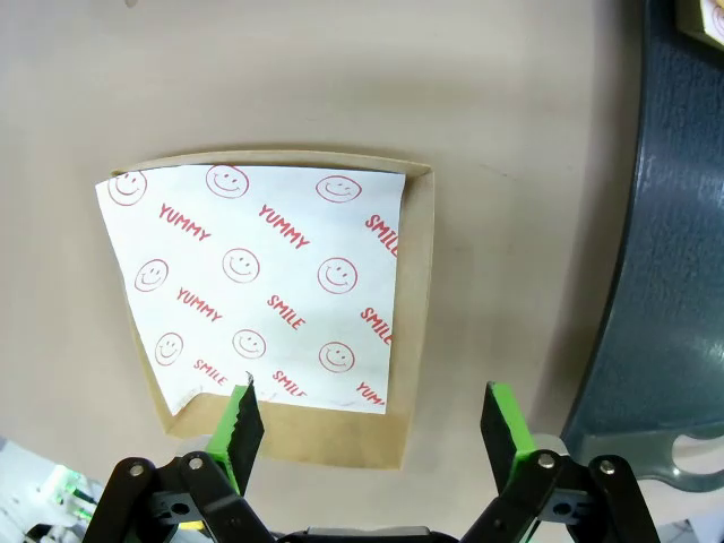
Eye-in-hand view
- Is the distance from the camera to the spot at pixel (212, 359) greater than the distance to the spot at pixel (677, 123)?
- Yes
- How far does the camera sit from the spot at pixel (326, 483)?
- Approximately 238 millimeters
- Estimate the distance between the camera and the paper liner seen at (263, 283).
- Approximately 186 millimeters
